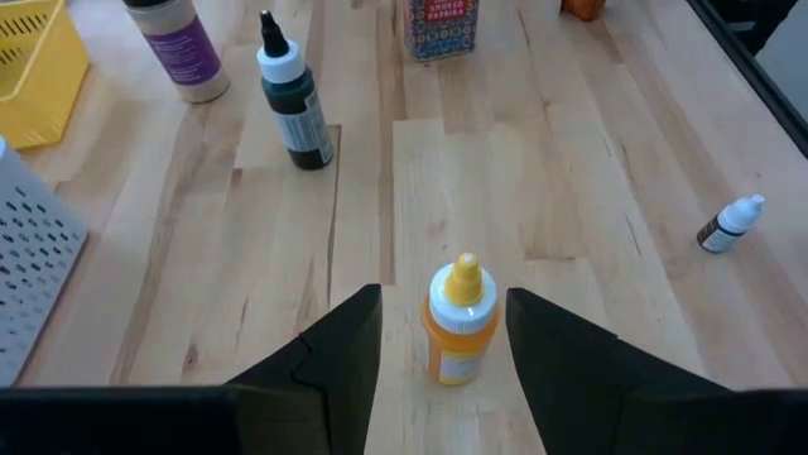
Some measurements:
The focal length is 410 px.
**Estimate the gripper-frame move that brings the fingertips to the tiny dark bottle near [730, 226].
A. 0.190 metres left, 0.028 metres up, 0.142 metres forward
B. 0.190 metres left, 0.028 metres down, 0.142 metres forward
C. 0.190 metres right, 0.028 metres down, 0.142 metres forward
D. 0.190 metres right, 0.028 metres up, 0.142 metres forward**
C

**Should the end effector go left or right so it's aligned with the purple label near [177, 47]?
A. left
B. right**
A

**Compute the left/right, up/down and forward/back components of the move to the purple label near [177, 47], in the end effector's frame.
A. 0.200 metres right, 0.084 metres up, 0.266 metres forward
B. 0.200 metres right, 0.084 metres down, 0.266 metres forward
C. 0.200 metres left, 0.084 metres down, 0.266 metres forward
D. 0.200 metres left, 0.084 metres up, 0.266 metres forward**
D

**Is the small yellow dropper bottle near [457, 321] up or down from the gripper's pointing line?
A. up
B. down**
B

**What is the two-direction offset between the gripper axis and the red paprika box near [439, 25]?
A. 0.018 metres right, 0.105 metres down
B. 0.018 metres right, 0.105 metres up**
B

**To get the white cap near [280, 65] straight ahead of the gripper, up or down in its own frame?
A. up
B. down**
A

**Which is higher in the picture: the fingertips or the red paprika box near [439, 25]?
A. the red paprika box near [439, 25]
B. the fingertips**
A

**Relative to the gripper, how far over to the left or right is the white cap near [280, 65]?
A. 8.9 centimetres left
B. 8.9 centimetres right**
A

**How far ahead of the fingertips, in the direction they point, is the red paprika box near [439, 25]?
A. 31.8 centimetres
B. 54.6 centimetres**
A

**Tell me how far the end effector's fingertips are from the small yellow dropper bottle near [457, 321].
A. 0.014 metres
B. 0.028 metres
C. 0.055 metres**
C

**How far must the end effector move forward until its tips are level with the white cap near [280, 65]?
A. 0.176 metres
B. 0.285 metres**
A

